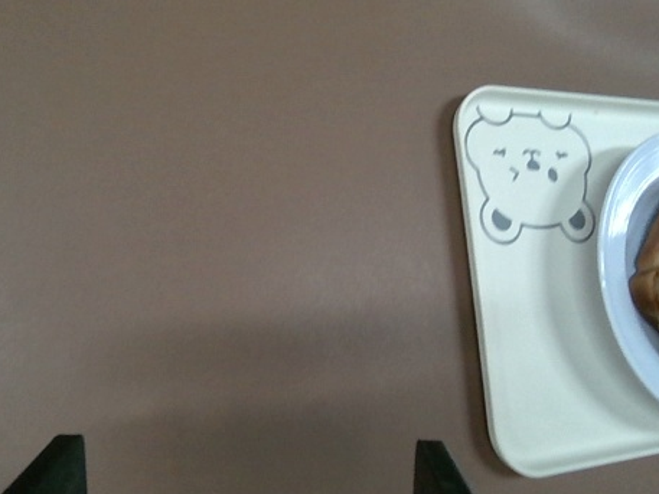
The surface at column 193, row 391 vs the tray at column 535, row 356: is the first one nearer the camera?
yep
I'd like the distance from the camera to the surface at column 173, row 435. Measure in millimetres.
297 millimetres or so.
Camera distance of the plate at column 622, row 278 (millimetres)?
I'd say 425 millimetres.
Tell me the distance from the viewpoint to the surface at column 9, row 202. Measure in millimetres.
Roughly 285 millimetres from the viewpoint.
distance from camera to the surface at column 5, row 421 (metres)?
0.266 metres from the camera.
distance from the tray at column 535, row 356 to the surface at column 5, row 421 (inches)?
~13.1 inches
